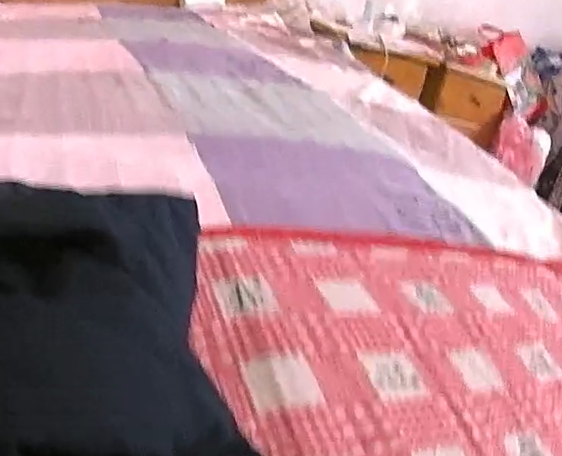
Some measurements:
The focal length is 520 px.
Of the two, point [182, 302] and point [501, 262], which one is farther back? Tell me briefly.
It would be point [501, 262].

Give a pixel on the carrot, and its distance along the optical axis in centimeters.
I can't see the carrot here.

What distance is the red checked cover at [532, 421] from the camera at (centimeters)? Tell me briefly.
Roughly 30.8 centimeters.

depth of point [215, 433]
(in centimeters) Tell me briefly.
Estimated at 19.8 centimeters.

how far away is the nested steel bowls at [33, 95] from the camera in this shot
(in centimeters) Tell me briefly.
I don't see the nested steel bowls anywhere in the frame.

